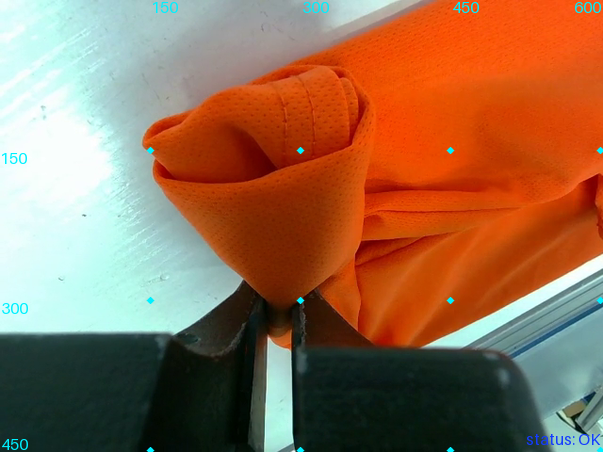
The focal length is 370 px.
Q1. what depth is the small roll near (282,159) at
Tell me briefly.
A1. Approximately 9 centimeters.

